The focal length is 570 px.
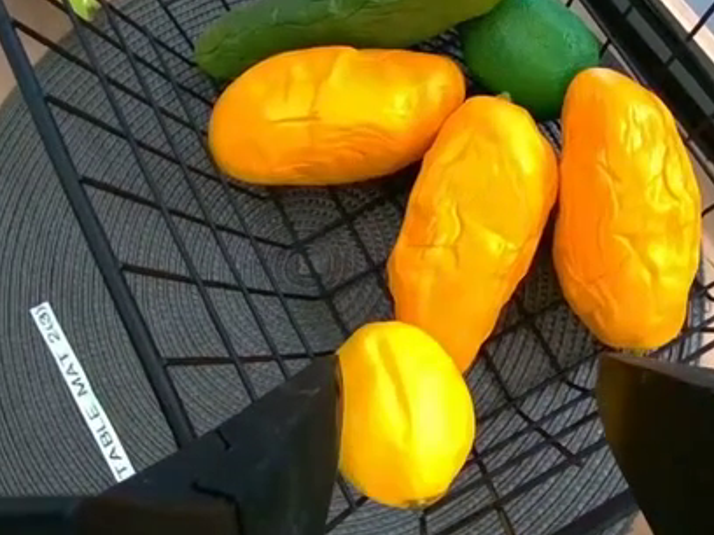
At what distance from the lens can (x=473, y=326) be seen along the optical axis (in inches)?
8.66

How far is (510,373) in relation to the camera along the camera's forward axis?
253 millimetres

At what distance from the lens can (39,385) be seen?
28.5 cm

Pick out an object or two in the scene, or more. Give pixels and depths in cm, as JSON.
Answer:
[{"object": "lime", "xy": [531, 44], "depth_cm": 23.6}, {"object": "cucumber", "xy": [357, 6], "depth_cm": 24.3}]

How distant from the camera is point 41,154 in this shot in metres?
0.31

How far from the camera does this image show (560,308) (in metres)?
0.26

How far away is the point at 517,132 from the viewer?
0.728 feet

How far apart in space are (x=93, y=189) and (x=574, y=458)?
0.886 feet

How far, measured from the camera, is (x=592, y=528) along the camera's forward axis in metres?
0.12

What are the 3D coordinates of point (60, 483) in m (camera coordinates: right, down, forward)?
(-0.135, 0.099, 0.273)

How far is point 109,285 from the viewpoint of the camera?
15.4cm

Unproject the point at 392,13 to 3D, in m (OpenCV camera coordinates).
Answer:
(0.016, -0.107, 0.241)

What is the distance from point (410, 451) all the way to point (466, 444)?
24 mm

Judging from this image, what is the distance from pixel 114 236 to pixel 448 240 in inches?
6.90

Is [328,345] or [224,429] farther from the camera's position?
[328,345]

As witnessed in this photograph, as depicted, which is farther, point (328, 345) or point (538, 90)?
point (328, 345)

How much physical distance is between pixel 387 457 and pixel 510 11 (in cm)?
19.0

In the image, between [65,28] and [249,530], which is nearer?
[249,530]
